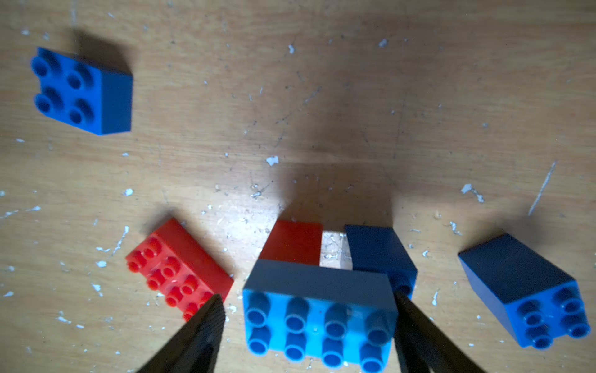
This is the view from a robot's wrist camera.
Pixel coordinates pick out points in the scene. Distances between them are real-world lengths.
point column 119, row 121 distance from point column 191, row 287: 10.2 cm.
range to point column 119, row 121: 12.0 cm.
farther of point column 197, row 77 and point column 457, row 287: Point column 457, row 287.
straight-line distance point column 251, row 220 to point column 457, row 287: 15.0 cm.
point column 251, row 220 depth: 14.2 cm.
point column 333, row 300 z distance from camera: 7.7 cm.
